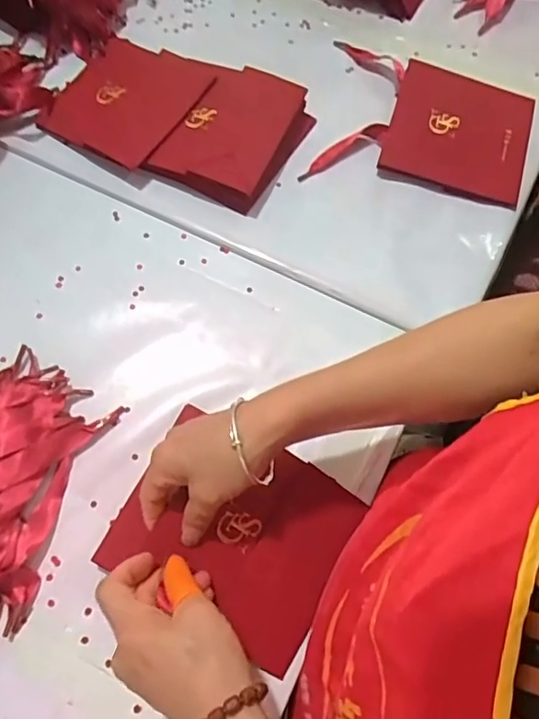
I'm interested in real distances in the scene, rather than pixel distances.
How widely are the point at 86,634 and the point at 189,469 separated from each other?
0.17 m

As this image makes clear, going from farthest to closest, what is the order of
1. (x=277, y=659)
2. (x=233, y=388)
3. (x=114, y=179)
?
(x=114, y=179), (x=233, y=388), (x=277, y=659)

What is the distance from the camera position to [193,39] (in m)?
0.62

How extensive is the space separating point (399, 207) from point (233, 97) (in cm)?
20.1

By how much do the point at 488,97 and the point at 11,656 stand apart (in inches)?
26.30

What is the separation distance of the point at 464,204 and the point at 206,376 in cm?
30.3

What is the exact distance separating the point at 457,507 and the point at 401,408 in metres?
0.11

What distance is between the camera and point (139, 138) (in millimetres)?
548

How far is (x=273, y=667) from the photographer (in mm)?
395

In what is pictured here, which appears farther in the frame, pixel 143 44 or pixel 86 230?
pixel 143 44

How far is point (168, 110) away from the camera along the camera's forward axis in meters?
0.56

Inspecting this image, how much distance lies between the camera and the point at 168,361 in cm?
49.2

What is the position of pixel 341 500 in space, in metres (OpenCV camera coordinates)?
(0.056, 0.109, 0.425)

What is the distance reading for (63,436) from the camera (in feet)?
1.46

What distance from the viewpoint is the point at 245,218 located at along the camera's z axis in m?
0.54

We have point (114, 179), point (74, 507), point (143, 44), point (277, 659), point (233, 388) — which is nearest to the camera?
point (277, 659)

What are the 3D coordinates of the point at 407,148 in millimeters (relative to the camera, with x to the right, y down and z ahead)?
(138, -211, 550)

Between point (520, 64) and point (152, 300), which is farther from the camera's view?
point (520, 64)

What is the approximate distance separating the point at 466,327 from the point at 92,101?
18.08 inches

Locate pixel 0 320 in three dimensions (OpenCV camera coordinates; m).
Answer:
(-0.243, -0.035, 0.497)

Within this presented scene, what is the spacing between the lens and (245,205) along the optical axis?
526 mm

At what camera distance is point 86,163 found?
1.825 ft

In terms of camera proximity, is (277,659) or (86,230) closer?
(277,659)
